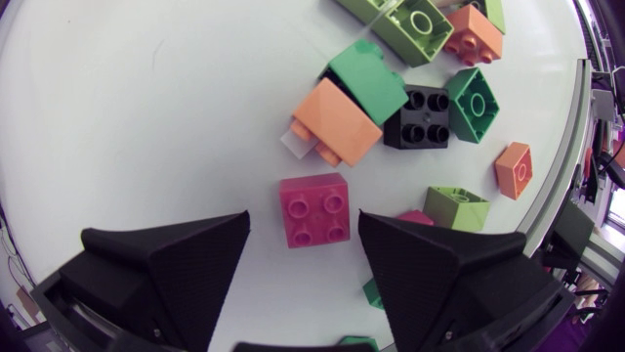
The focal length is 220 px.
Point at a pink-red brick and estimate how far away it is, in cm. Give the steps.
Location: (314, 207)
Edge pixels: (282, 214), (348, 206)
Span in pixels = √((348 − 282)² + (214 − 206)²) = 66 px
Actual span ≈ 3.1 cm
Depth = focal length × actual span ÷ span in pixels = 220 × 3.1 ÷ 66 = 10.3 cm
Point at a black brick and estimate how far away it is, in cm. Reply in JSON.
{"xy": [420, 117], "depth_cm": 9.7}
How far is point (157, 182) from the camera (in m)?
0.113
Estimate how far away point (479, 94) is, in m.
0.099
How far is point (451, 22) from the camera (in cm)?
8.8
